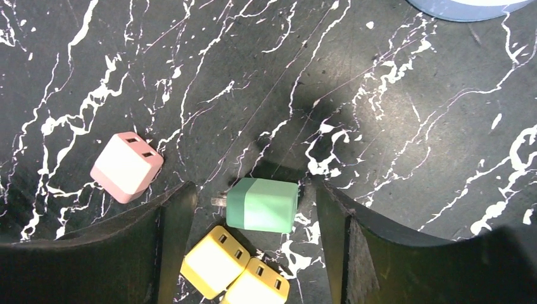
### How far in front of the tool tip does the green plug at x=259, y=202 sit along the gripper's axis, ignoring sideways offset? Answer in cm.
1.0 cm.

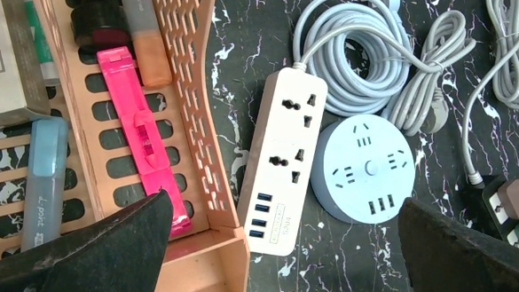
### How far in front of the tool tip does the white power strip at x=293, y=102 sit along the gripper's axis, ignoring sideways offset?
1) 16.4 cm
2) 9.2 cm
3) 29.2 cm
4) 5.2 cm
1

